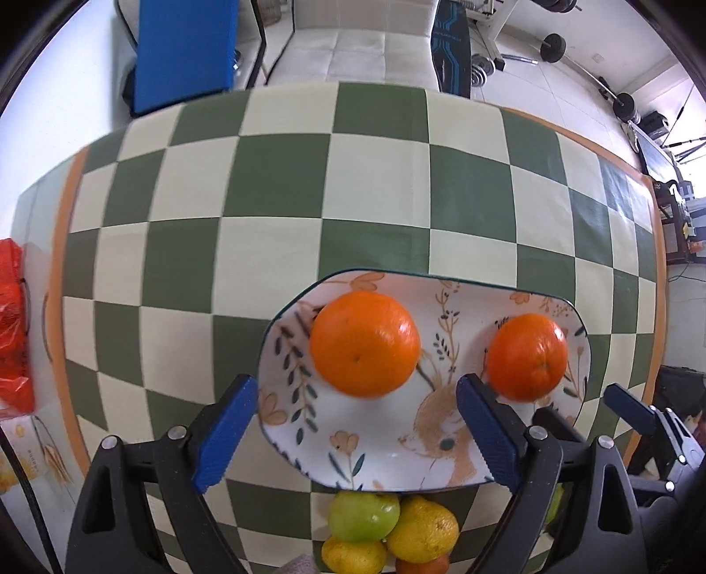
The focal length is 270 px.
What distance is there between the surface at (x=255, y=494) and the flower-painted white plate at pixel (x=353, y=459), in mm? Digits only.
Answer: 107
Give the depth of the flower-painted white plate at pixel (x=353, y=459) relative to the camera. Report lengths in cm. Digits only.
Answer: 17.6
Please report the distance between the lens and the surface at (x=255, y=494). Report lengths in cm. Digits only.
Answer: 18.6
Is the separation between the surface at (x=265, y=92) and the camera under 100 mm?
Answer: no
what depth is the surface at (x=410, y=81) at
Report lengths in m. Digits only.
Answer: 0.487
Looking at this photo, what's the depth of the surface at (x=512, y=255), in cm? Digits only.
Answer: 19.3
